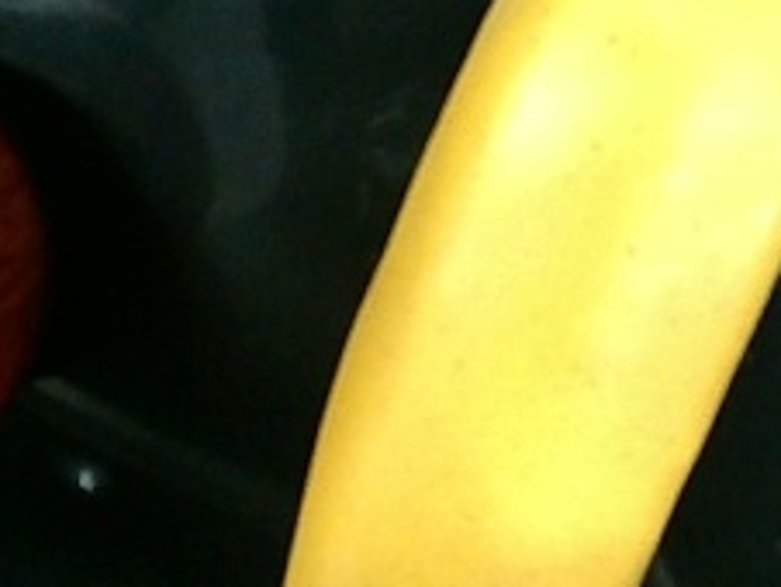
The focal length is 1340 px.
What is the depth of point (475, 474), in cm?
12.2
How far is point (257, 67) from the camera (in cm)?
19.6
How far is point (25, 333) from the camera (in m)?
0.18
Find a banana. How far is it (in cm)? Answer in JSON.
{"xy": [568, 412], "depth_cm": 12.0}
